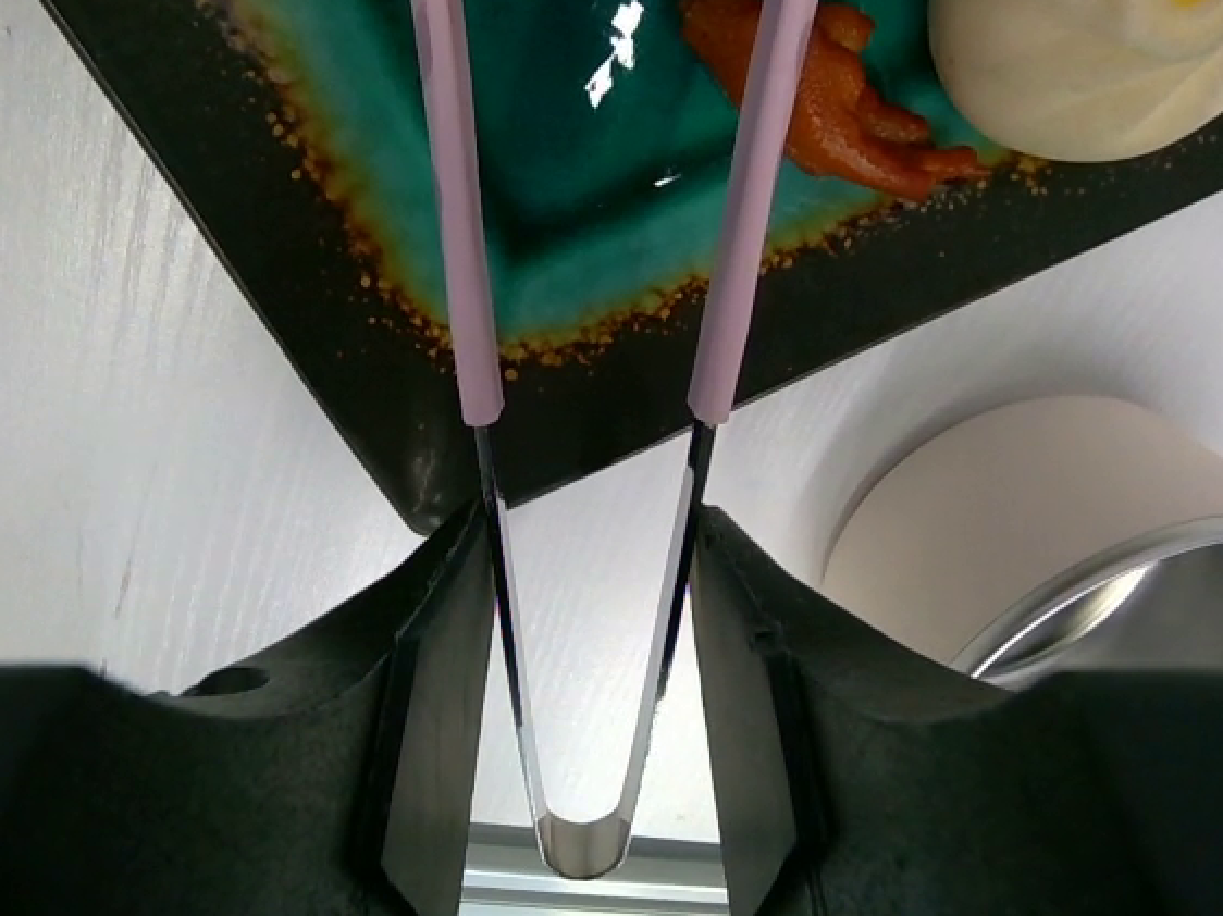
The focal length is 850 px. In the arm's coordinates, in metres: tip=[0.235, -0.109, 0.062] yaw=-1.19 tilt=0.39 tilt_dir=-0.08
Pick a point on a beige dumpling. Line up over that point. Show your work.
Beige dumpling: at (1106, 18)
Spot straight below the gripper: (573, 441)
Offset right in the picture ≈ 0.080 m
Offset up in the picture ≈ 0.081 m
Picture right, in the arm's axes = (cos(yaw), sin(yaw)) = (cos(-1.19), sin(-1.19)) = (0.372, -0.928)
Picture up, in the arm's axes = (-sin(yaw), cos(yaw)) = (0.928, 0.372)
Move = offset right × picture right + offset up × picture up = 0.080 × (0.372, -0.928) + 0.081 × (0.928, 0.372) = (0.105, -0.044) m
Goal = tip + move = (0.235, -0.109) + (0.105, -0.044) = (0.340, -0.153) m
Length of the move = √(0.105² + (-0.044)²) = 0.114 m
Lined up already (within 0.02 m)? 0.114 ≥ 0.02, so no
